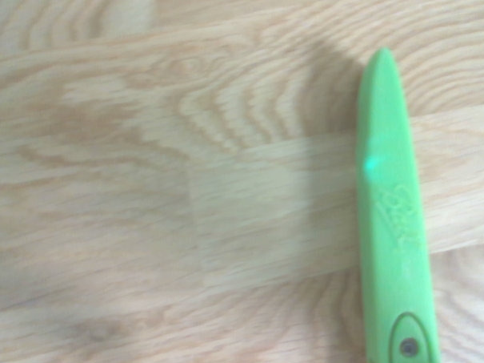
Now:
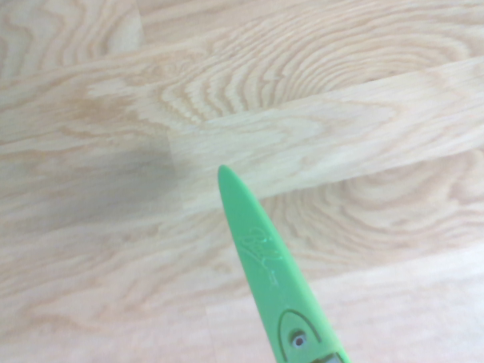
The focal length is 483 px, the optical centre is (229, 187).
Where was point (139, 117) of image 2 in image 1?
[143, 138]
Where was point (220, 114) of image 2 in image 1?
[267, 140]
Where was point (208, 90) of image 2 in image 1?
[250, 103]
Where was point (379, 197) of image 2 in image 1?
out of view
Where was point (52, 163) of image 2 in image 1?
[3, 203]
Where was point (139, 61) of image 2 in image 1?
[147, 51]
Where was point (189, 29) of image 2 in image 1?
[225, 6]
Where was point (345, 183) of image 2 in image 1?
[452, 254]
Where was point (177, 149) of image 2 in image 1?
[199, 190]
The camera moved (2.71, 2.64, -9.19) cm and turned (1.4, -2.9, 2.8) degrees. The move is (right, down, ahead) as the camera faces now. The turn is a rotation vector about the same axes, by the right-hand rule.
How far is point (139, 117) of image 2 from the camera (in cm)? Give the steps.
Same point in image 1: (143, 138)
Lens distortion: small
Without the rotation = (143, 138) rotated by (-1.4, 2.9, -2.8) degrees = (166, 154)
Disparity in y = 154 − 117 = 37 px
Pixels from centre = 154 − 187 = -33 px
Depth = (focal length × move down − pixels from centre × move ahead) / disparity = (483 × 2.64 − (-33) × (-9.19)) / 37 = (1275.12 − 303.27) / 37 = 971.85 / 37 = 26.3 cm
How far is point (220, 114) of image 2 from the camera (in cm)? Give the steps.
Same point in image 1: (267, 140)
Lens distortion: small
Without the rotation = (267, 140) rotated by (-1.4, 2.9, -2.8) degrees = (290, 149)
Disparity in x = 290 − 220 = 70 px
Pixels from centre = 290 − 229 = 61 px
Depth = (focal length × move right − pixels from centre × move ahead) / disparity = (483 × 2.71 − 61 × (-9.19)) / 70 = (1308.93 − (-560.59)) / 70 = 1869.52 / 70 = 26.7 cm
